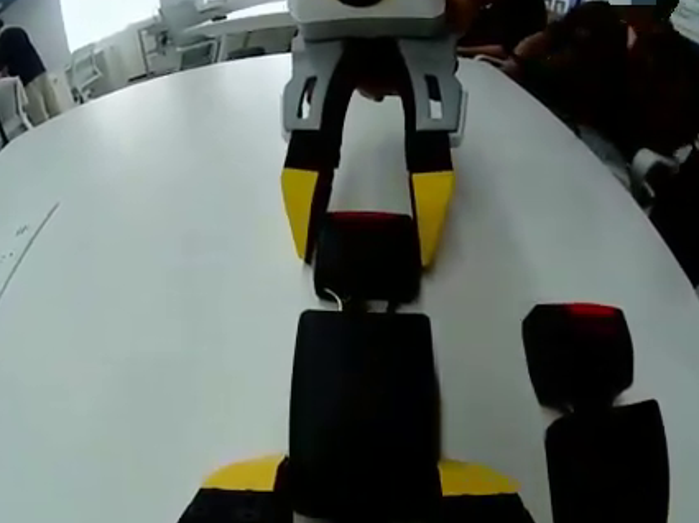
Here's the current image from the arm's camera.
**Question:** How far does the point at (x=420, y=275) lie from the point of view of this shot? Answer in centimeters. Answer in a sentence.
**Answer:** The distance from the camera to the point at (x=420, y=275) is 17.0 cm.

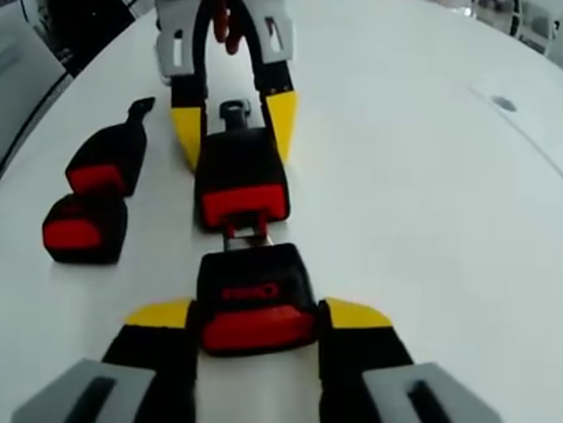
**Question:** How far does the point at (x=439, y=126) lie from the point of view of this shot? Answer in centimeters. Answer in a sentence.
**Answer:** The distance from the camera to the point at (x=439, y=126) is 23.2 cm.

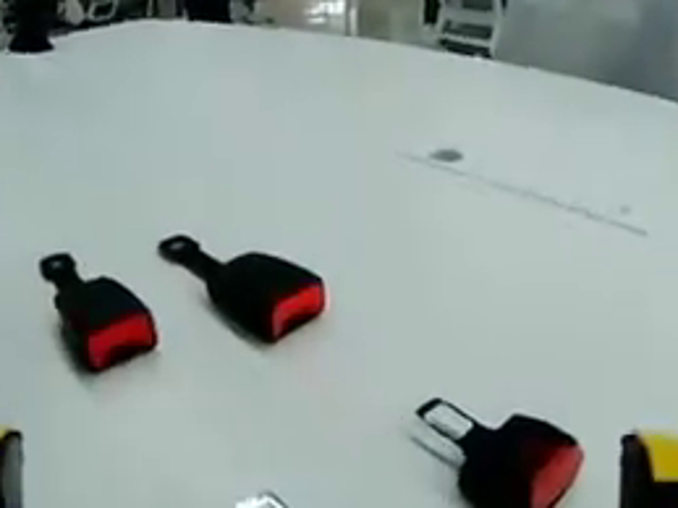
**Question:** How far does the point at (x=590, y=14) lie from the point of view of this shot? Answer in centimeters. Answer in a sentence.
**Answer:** The distance from the camera to the point at (x=590, y=14) is 103.8 cm.

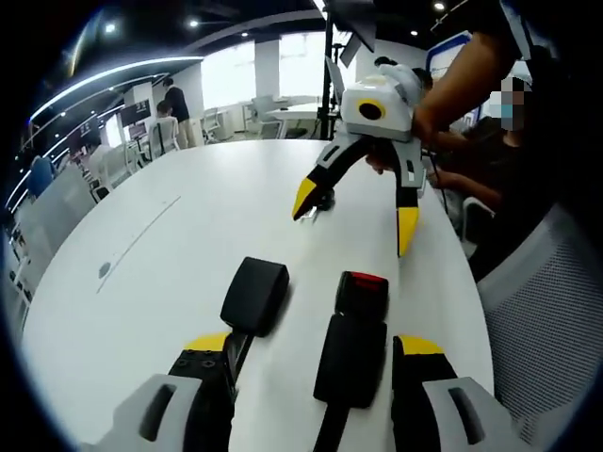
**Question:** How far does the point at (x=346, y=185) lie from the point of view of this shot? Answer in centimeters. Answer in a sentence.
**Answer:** The distance from the camera to the point at (x=346, y=185) is 38.8 cm.

